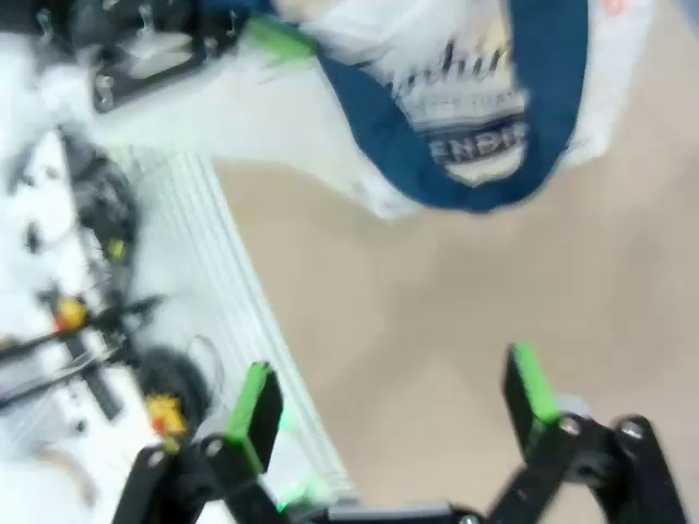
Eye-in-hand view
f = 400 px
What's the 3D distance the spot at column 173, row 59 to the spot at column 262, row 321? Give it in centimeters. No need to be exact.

Close to 61 centimeters.

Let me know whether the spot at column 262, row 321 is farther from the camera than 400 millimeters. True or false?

True

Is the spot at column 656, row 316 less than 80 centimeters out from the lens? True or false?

True

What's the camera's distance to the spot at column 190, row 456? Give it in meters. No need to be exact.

That's 0.09 meters.

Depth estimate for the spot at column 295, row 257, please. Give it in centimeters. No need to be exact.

Depth: 47 centimeters.

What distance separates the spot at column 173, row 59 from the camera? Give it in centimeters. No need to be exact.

I'd say 12 centimeters.

